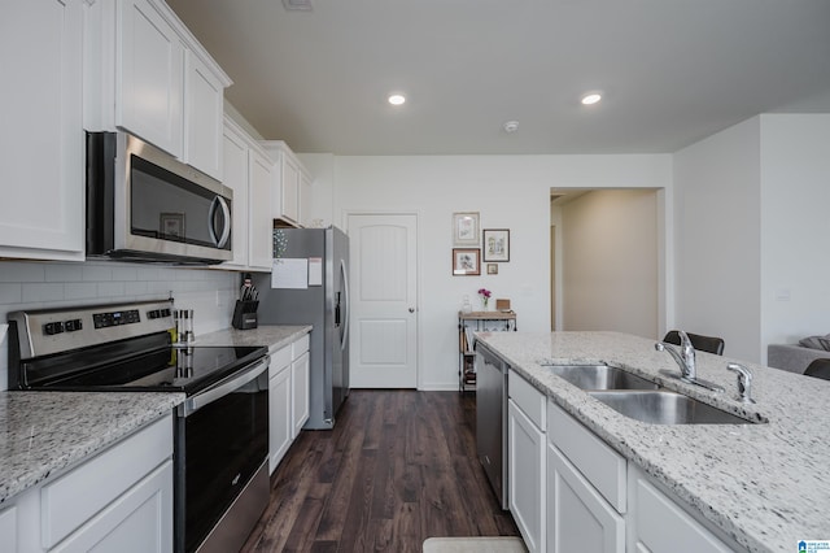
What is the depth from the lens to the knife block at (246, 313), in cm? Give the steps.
Opposite edges: (245, 300), (245, 329)
Physical size across the line of sight ≈ 22.7 cm
Size in pixels = 329 - 300 = 29 px
Focal length ≈ 350 px
Depth = focal length × physical size / size in pixels = 350 × 22.7 / 29 = 274.0 cm
